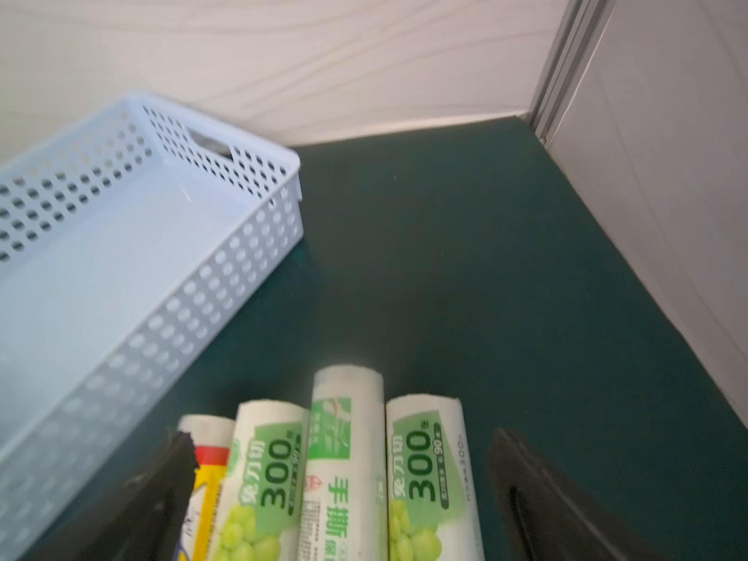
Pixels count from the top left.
How big is the gap between the gripper tips and the pale-blue basket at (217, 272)? Use cm. Format: JSON
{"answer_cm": 17.4}
How far the fingers are from the yellow roll? Use cm. Format: JSON
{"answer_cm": 12.7}
